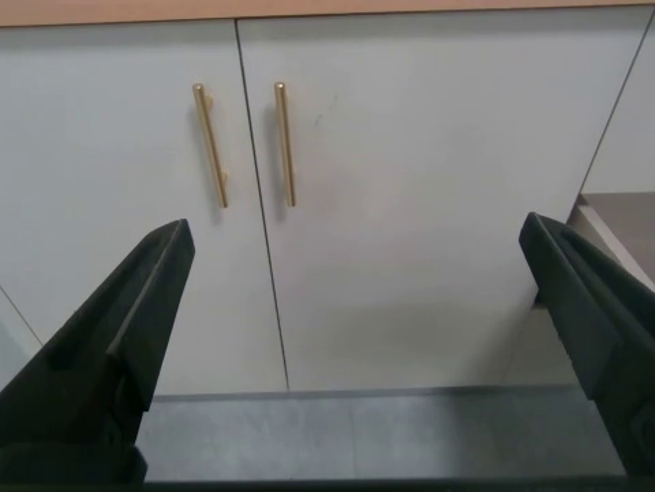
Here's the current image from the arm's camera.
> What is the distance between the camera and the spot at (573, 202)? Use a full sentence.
From the lens, the spot at (573, 202) is about 55.2 cm away.
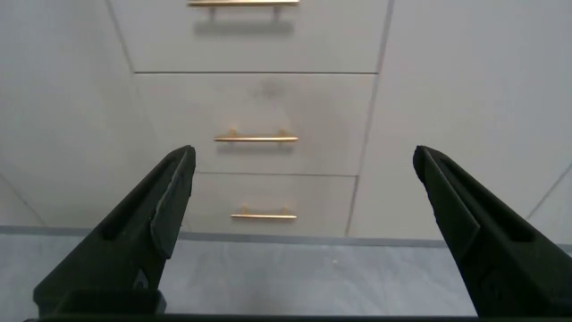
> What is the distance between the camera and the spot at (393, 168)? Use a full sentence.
From the lens, the spot at (393, 168) is about 57.1 cm away.
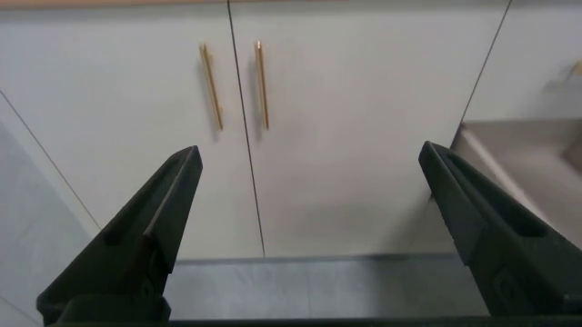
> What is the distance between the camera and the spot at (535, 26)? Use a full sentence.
From the lens, the spot at (535, 26) is about 42.4 cm away.
